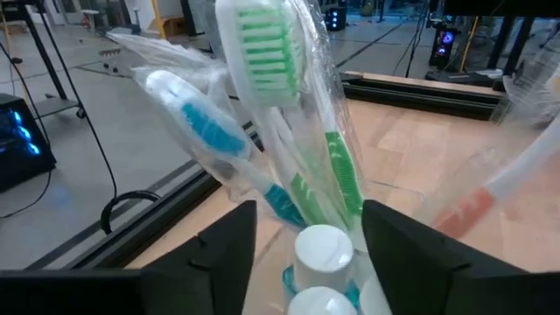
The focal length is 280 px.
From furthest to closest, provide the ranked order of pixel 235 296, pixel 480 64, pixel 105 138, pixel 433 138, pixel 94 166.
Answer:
pixel 480 64 > pixel 105 138 > pixel 94 166 > pixel 433 138 > pixel 235 296

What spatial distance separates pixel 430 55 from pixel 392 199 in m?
4.099

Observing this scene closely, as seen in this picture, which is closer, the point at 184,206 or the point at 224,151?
the point at 224,151

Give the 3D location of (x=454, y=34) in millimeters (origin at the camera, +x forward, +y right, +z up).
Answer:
(3243, 1991, 1455)

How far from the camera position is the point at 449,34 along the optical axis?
10.701 feet

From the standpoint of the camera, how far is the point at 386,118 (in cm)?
42.7

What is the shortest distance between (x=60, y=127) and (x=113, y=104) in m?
0.542

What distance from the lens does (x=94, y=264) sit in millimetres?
197

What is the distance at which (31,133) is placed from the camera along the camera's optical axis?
1.751 m

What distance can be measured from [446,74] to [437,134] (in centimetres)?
288.1

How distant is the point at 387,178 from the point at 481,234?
97mm

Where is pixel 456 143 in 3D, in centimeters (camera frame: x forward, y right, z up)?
(36.0, 22.3, 2.2)

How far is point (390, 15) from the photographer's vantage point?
521.6 cm

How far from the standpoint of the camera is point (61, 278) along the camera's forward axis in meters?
0.036

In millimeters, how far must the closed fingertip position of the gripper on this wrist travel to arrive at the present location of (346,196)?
32

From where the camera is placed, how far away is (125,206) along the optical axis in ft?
4.879

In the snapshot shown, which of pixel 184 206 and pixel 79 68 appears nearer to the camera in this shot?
pixel 184 206

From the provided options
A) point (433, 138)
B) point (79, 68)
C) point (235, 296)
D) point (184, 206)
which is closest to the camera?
point (235, 296)

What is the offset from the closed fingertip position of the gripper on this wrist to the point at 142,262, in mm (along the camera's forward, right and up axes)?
(107, -118, -59)

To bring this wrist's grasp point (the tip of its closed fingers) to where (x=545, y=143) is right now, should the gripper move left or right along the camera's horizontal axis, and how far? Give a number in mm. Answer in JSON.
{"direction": "right", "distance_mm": 61}

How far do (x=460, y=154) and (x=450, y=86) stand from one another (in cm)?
27.8

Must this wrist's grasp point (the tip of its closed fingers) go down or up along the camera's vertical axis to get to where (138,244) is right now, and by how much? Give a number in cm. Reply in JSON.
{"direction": "down", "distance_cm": 4.7}

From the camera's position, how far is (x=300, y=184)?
115mm

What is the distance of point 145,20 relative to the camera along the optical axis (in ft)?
15.993

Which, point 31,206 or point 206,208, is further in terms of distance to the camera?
point 31,206

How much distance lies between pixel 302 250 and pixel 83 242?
1576 millimetres

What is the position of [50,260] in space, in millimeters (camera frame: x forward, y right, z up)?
(1235, -1022, -440)
